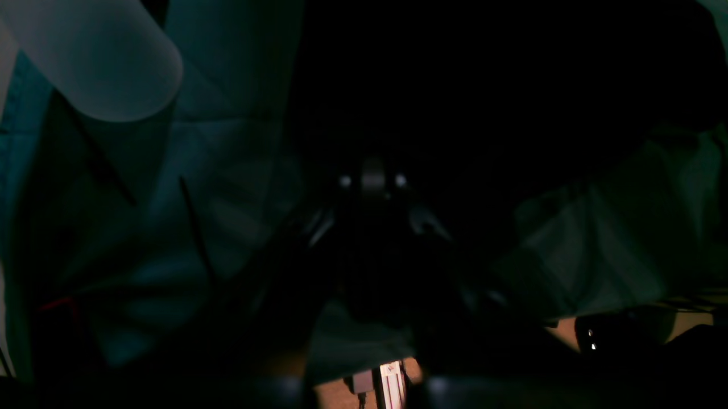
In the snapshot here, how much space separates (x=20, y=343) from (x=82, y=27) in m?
0.191

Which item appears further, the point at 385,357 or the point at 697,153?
the point at 697,153

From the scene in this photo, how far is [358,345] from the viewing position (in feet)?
0.768

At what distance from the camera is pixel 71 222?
20.8 cm

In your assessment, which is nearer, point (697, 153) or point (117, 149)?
point (117, 149)

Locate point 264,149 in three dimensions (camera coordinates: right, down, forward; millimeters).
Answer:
(-82, -46, 240)

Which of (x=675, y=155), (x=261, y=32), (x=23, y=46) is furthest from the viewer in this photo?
(x=675, y=155)

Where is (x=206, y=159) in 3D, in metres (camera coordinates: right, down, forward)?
(-0.122, -0.036, 0.231)

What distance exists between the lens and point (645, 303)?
0.284m

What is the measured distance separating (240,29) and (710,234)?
489 mm

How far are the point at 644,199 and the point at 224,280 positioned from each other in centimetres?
39.1

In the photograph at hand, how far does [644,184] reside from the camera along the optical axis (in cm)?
30.6

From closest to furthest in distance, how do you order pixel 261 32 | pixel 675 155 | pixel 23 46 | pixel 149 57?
1. pixel 23 46
2. pixel 149 57
3. pixel 261 32
4. pixel 675 155

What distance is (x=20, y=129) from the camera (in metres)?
0.201

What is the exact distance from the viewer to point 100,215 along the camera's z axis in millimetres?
212

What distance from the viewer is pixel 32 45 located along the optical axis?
0.145 metres

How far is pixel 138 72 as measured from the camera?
19.7cm

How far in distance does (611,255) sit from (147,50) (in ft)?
1.326

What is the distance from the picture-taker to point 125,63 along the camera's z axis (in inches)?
7.26

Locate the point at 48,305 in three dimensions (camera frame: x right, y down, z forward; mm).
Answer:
(-209, 64, 197)

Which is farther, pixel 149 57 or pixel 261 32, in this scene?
pixel 261 32

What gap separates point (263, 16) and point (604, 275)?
1.239 ft

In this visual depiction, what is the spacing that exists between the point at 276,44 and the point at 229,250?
0.171m
